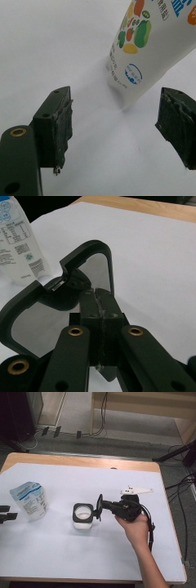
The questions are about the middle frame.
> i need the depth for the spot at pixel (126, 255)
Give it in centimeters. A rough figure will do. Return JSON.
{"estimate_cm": 32}
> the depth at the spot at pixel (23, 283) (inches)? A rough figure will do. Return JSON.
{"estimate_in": 13}
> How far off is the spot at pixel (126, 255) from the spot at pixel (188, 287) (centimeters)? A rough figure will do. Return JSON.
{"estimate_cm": 12}
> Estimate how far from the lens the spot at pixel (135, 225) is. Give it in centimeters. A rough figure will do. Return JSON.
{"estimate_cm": 37}
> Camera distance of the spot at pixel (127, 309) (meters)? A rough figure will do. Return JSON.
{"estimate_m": 0.25}
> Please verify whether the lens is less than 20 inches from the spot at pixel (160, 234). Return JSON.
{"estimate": true}
